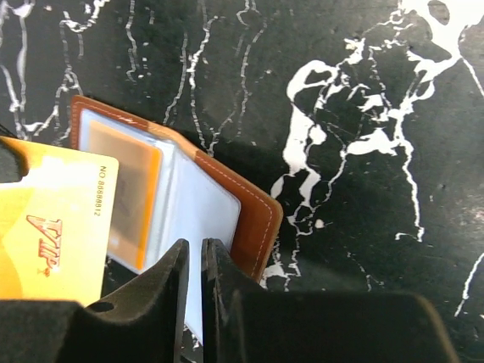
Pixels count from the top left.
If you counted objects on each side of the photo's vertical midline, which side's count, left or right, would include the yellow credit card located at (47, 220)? Left
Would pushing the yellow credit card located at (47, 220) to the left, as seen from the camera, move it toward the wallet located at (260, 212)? No
